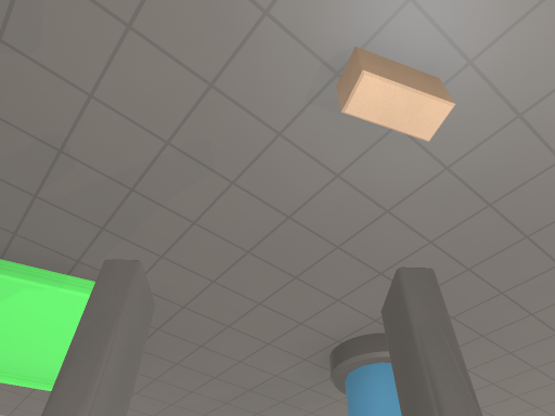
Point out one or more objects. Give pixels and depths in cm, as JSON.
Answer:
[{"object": "tray", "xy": [37, 322], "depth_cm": 34.3}, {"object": "block", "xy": [392, 95], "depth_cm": 17.3}]

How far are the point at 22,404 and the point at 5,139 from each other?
382 mm

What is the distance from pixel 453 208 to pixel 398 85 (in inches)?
4.46

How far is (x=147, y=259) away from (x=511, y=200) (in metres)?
0.241

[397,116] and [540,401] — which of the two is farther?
[540,401]

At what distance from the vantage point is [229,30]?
0.602 ft

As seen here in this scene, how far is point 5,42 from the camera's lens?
18.9 centimetres

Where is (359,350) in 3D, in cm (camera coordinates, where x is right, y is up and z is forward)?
(6.9, -12.0, 34.5)

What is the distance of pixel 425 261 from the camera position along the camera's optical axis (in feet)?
0.941

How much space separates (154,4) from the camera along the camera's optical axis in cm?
17.7

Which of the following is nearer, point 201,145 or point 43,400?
point 201,145

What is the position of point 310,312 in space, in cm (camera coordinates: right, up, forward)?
(2.7, -8.5, 33.1)

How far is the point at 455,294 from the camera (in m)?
0.311

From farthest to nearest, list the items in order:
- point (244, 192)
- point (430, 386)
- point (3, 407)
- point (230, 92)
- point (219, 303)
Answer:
point (3, 407), point (219, 303), point (244, 192), point (230, 92), point (430, 386)

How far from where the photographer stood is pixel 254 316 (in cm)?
33.7

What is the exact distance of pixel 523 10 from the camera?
17.6cm

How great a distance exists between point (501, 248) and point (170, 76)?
236 millimetres

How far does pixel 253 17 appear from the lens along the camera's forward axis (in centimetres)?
18.0
